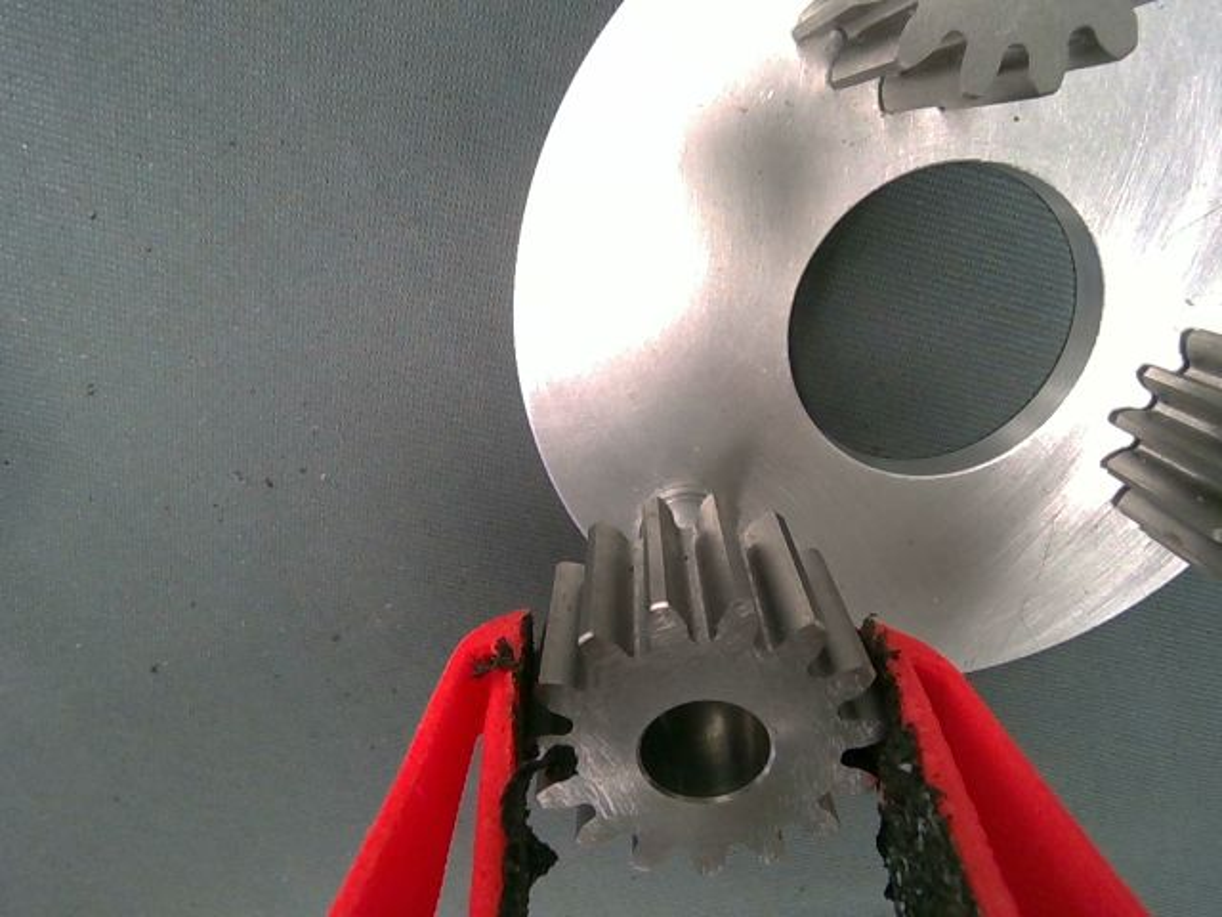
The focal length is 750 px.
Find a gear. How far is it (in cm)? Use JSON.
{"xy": [705, 734], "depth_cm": 8.8}
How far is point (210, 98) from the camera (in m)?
0.113
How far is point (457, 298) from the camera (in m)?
0.124
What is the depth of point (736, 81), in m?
0.107
